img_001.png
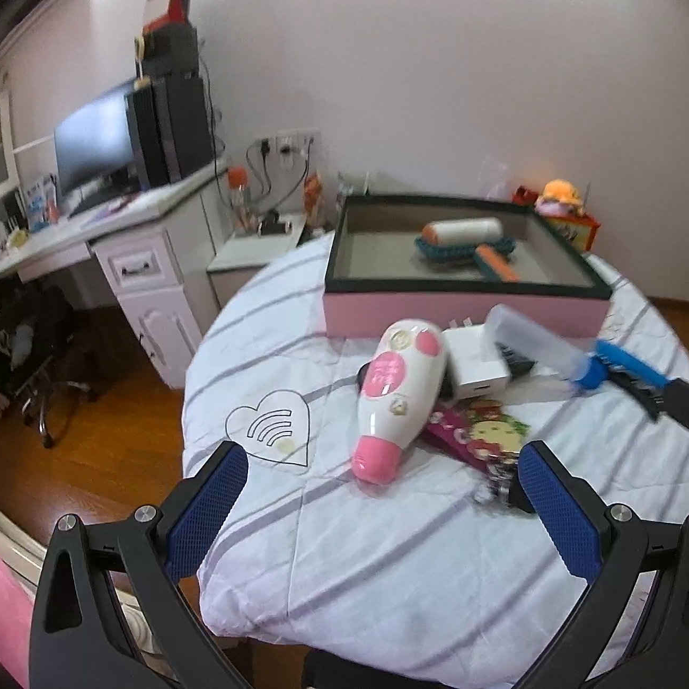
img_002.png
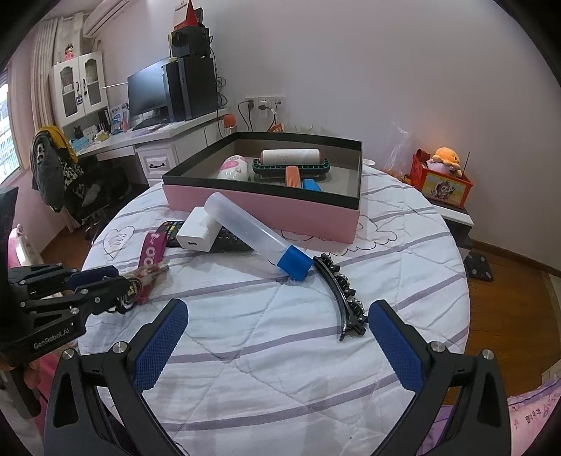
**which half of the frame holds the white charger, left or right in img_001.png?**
right

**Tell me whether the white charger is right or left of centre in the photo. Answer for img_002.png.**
left

